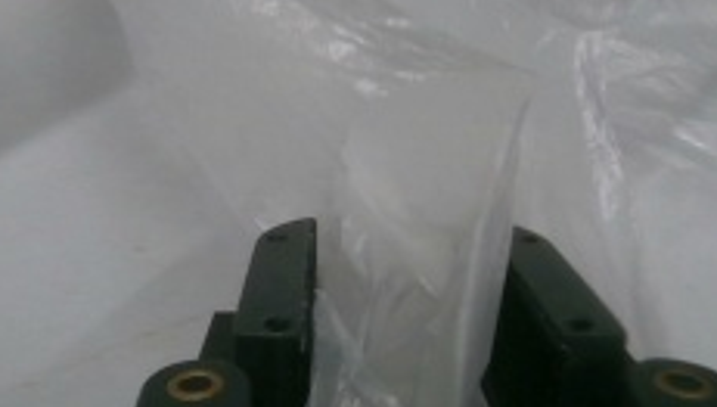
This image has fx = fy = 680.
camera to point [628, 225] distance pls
0.117 meters
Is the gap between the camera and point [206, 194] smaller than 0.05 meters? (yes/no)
no
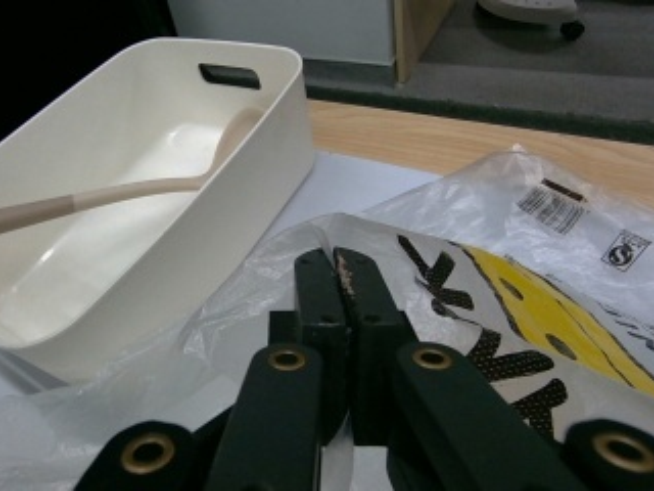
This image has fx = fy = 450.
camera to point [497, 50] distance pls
1.528 meters
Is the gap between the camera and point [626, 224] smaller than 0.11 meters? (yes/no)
no
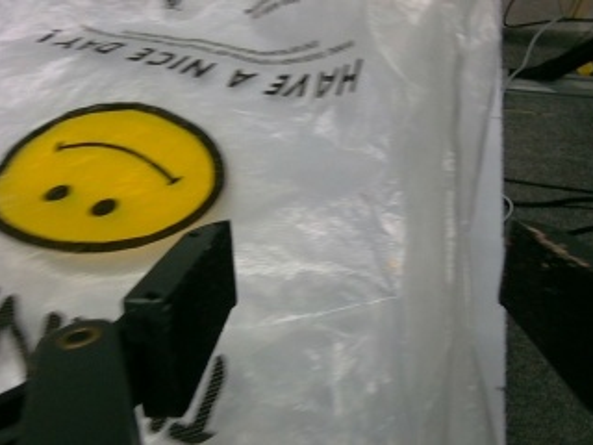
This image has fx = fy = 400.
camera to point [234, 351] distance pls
0.138 meters
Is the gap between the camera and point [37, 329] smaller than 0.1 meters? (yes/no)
no
